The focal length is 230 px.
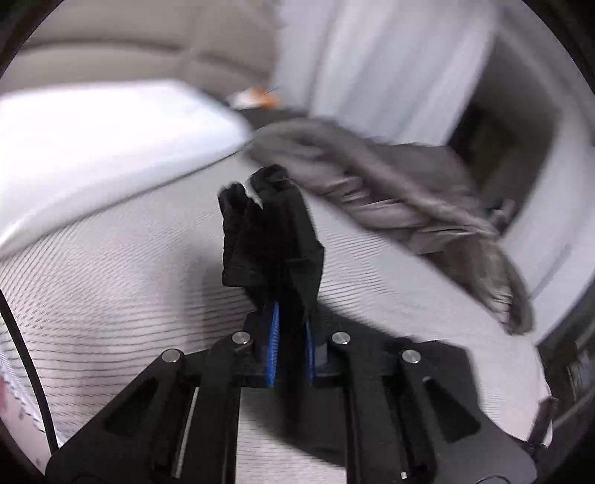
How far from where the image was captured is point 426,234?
0.671m

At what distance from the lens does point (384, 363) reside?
0.201 ft

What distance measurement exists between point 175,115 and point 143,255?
367 mm

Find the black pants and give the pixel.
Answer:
[270, 231]

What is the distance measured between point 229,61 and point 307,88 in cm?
84.4

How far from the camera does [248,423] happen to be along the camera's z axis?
0.172 m

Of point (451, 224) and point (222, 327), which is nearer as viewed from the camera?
point (222, 327)

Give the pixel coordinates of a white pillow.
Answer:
[93, 149]

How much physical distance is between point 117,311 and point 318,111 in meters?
1.864

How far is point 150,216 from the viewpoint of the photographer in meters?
0.321

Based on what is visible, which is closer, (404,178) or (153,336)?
(153,336)

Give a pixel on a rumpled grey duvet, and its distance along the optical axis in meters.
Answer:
(391, 194), 0.641 meters

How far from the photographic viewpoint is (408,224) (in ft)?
2.196

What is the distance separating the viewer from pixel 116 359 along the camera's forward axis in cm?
15.2

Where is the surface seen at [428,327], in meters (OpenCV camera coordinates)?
(0.309, 0.210, 0.433)

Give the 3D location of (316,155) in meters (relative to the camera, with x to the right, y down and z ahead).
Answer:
(0.068, -0.250, 0.681)

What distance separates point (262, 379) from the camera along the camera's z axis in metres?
0.061

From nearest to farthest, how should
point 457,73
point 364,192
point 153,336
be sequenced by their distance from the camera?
point 153,336 < point 364,192 < point 457,73

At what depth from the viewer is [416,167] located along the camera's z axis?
63.6 centimetres

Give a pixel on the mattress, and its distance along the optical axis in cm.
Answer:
(112,279), 21.0 cm

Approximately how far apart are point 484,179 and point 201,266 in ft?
11.736
